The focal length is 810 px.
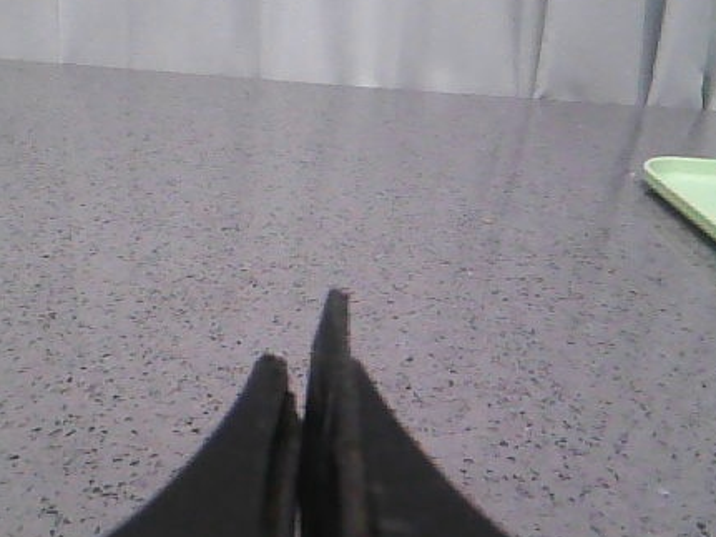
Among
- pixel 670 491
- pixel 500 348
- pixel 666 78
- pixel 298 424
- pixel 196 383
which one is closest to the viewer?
pixel 298 424

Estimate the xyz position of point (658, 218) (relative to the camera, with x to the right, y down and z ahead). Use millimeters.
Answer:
(177, -30, 493)

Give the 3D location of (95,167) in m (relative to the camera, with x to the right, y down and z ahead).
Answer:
(-0.159, -0.061, 0.485)

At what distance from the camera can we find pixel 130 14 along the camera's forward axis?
717mm

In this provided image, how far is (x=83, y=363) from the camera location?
0.292m

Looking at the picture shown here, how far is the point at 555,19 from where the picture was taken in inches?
29.22

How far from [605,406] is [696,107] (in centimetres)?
58.3

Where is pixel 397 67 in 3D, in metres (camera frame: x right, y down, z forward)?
(0.037, -0.188, 0.756)

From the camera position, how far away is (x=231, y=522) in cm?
7.5

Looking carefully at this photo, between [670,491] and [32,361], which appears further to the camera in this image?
[32,361]

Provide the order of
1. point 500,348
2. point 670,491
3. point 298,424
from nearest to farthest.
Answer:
point 298,424, point 670,491, point 500,348

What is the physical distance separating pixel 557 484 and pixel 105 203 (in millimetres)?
283

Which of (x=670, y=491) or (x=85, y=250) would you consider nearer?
(x=670, y=491)

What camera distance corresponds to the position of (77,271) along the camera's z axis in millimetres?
357

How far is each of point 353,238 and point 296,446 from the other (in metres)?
0.308

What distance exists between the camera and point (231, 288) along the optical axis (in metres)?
0.356

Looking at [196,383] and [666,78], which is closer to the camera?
[196,383]

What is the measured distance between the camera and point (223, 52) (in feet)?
2.423

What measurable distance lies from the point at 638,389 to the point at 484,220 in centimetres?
16.9

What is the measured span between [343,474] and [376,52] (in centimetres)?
69.8

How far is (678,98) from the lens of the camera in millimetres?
788

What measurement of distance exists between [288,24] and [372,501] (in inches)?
27.55

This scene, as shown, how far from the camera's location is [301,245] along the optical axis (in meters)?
0.407
